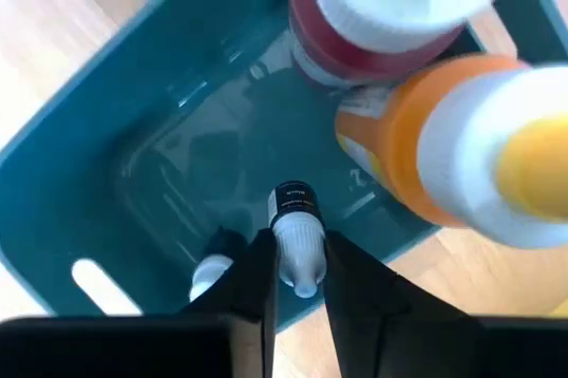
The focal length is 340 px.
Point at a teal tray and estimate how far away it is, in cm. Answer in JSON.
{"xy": [61, 181], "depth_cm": 11.7}
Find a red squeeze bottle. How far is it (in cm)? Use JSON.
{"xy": [377, 38], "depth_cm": 5.4}
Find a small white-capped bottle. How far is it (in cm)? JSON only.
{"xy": [296, 234], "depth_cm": 10.2}
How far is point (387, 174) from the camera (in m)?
0.074
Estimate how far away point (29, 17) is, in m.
0.142
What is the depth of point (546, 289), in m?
0.157
